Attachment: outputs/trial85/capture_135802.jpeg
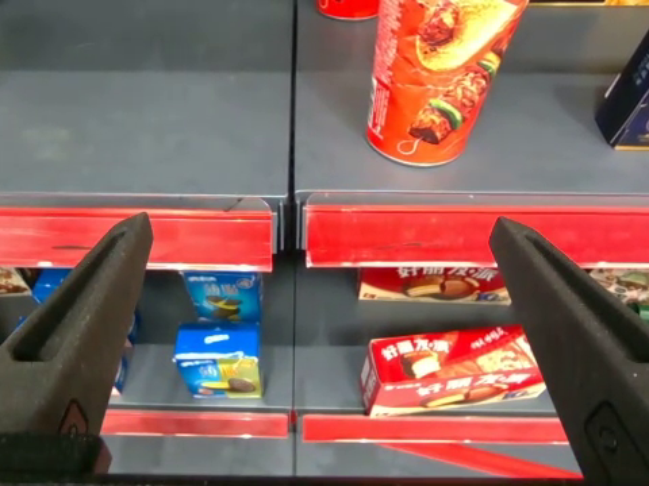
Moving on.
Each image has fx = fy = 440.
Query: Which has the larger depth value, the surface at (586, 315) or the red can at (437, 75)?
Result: The red can at (437, 75)
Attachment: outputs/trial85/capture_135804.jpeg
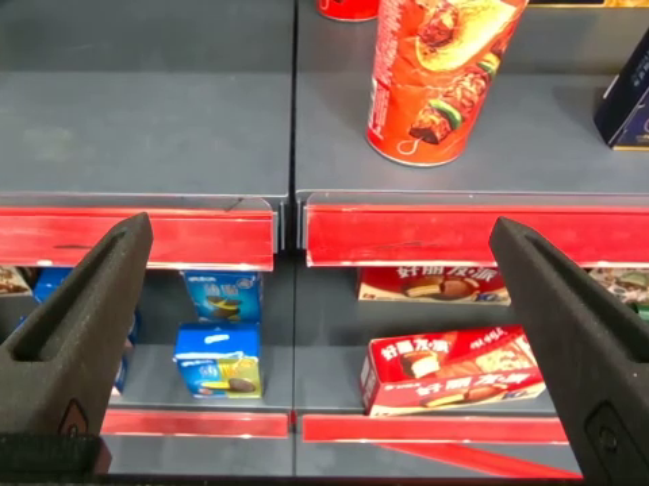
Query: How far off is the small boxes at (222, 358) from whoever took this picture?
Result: 49.7 cm
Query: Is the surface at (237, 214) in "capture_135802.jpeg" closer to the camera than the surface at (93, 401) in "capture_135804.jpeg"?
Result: No
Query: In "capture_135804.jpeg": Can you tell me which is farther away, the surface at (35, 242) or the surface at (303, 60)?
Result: The surface at (303, 60)
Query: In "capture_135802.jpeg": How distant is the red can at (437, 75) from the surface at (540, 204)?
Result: 10.1 cm
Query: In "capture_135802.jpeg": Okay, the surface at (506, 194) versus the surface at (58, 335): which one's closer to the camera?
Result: The surface at (58, 335)
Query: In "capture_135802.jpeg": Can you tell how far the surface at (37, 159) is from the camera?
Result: 28.2 cm
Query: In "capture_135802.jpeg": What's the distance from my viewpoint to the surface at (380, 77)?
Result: 25.6 cm
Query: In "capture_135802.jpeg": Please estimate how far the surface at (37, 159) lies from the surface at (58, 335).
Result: 26.0 cm
